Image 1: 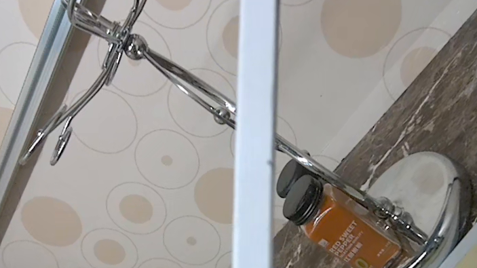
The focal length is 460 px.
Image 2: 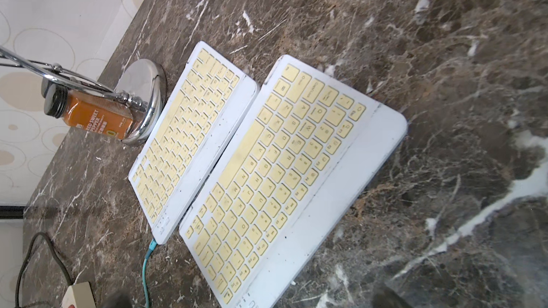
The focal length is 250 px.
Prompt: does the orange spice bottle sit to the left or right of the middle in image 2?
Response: left

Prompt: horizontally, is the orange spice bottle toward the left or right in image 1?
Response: right

